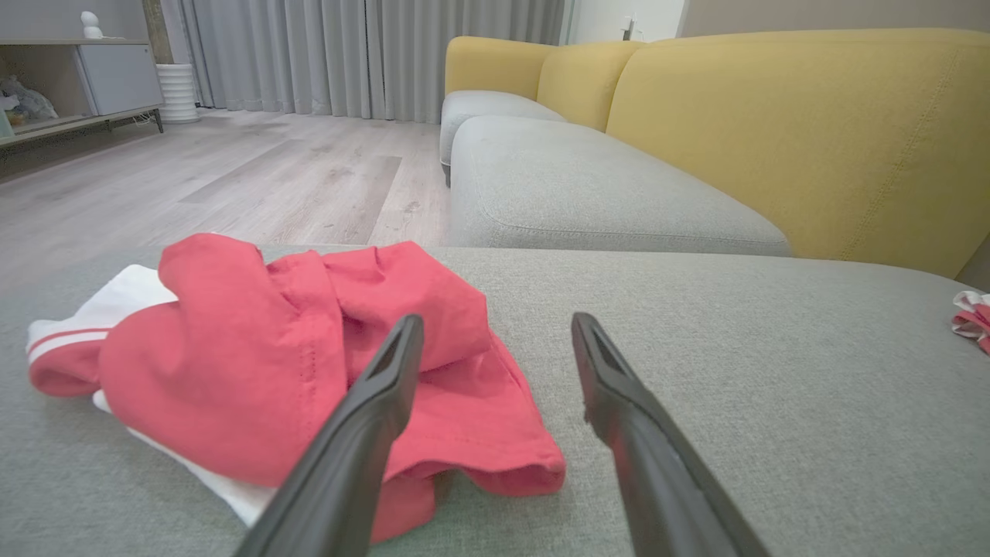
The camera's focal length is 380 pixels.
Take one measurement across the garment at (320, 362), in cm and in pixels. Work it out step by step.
Physical size ≈ 11.6 cm
Endpoints: (268, 486), (369, 248)
Size in pixels = √((369 − 268)² + (486 − 248)²) = 259 px
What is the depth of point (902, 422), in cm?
20.2
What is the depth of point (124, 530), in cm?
12.9
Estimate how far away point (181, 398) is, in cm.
13.6
